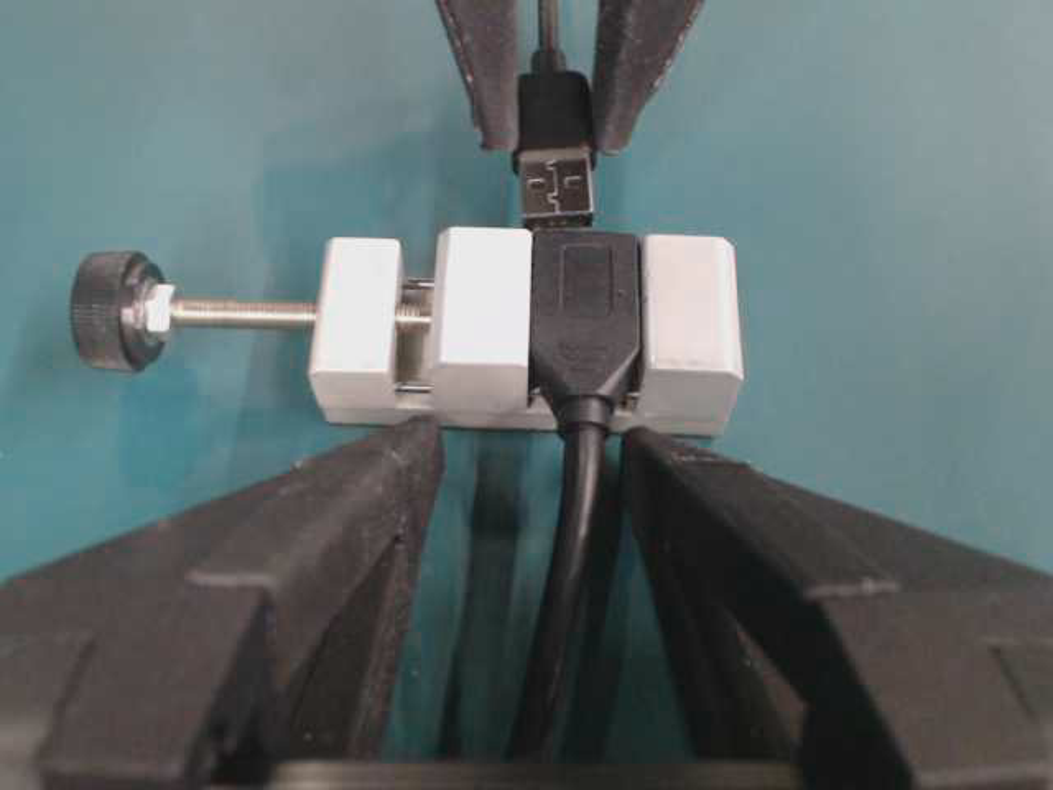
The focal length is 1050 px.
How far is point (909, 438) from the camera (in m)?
0.17
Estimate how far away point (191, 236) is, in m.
0.18
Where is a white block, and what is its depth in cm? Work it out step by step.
Location: (683, 329)
Edges: (688, 431), (695, 236)
Apparent span = √((695 - 688)² + (431 - 236)²) = 195 px
Physical span ≈ 2.9 cm
Distance = focal length × physical span / apparent span = 1050 × 2.9 / 195 = 15.6 cm
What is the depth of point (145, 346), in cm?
15.8
